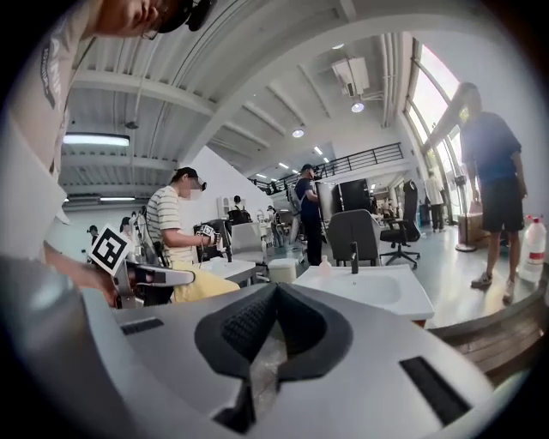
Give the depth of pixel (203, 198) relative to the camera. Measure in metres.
I'd say 2.970m.
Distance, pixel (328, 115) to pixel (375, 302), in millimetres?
Just about 6822mm.
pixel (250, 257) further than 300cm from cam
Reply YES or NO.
NO
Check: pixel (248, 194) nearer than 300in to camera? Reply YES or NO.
YES
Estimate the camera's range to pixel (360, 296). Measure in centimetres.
Approximately 43.1cm.
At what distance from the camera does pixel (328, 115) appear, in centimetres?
Estimated at 463.2cm.
